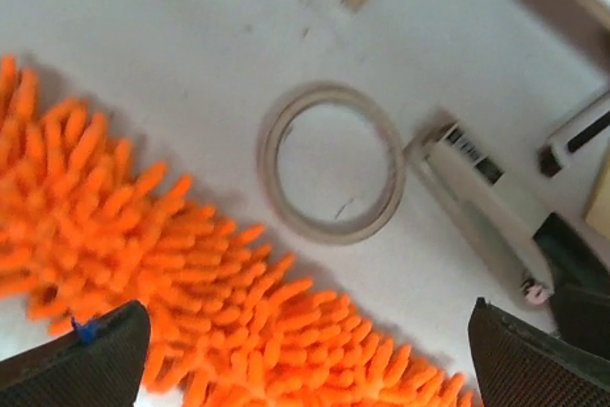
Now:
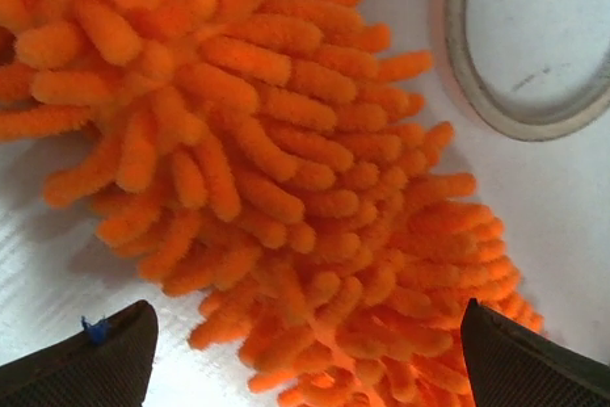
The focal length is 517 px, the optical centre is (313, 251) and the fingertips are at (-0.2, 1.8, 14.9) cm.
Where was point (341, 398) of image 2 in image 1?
out of view
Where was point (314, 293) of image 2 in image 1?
[233, 367]
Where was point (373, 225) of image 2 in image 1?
[253, 320]
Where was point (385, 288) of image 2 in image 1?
[275, 352]
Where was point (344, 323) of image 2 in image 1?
[264, 380]
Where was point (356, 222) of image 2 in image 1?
[243, 322]
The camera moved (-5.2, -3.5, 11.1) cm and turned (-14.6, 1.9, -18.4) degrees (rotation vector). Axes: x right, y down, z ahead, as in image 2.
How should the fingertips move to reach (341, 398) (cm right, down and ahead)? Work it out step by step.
Same point in image 1: out of view, so can't triangulate
Estimated depth ≈ 16.5 cm
Right of the camera = (x − centre x) × depth / focal length = (341 − 313) × 16.5 / 517 = 0.9 cm
Down from the camera = (y − centre y) × depth / focal length = (398 − 251) × 16.5 / 517 = 4.7 cm
From the fingertips = (right, down, depth) − fingertips = (0.9, 4.7, 16.5) − (-0.2, 1.8, 14.9) = (1.1, 2.9, 1.6) cm
Between the fingers? no
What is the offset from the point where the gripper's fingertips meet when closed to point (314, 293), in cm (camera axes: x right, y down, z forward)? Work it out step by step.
Same point in image 1: (233, 367)
Lens distortion: small
Corrected for the turn = (233, 367) rotated by (14.6, -1.9, 18.4) degrees = (206, 202)
Shift in x = 206 − 314 = -108 px
Pixels from centre = 206 − 313 = -107 px
Depth = (focal length × move right − pixels from centre × move ahead) / shift = (517 × (-5.2) − (-107) × 11.1) / (-108) = (-2688.4 − (-1187.7)) / (-108) = -1500.7 / (-108) = 13.9 cm
Right of the camera = (x − centre x) × depth / focal length = (314 − 313) × 13.9 / 517 = 0.0 cm
Down from the camera = (y − centre y) × depth / focal length = (293 − 251) × 13.9 / 517 = 1.1 cm
From the fingertips = (right, down, depth) − fingertips = (0.0, 1.1, 13.9) − (-0.2, 1.8, 14.9) = (0.2, -0.7, -1.0) cm
Between the fingers? maybe
